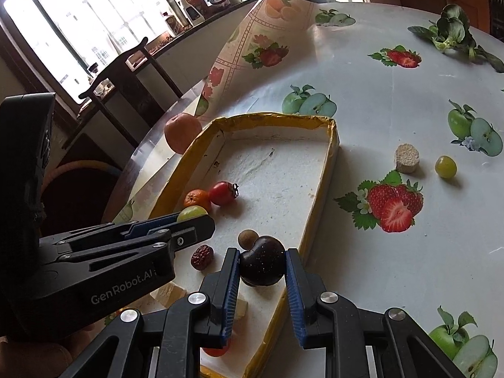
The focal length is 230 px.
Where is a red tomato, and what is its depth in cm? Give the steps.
Position in the image: (222, 192)
Opposite edges: (209, 194), (238, 192)
Apparent span = √((238 − 209)² + (194 − 192)²) = 29 px
Physical span ≈ 3.5 cm
Distance from the camera = focal length × physical span ÷ apparent span = 230 × 3.5 ÷ 29 = 27.8 cm
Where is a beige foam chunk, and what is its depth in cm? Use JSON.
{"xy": [405, 156], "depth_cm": 20.8}
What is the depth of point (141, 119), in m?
1.057
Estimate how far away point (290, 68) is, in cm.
36.8
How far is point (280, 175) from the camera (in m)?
0.277
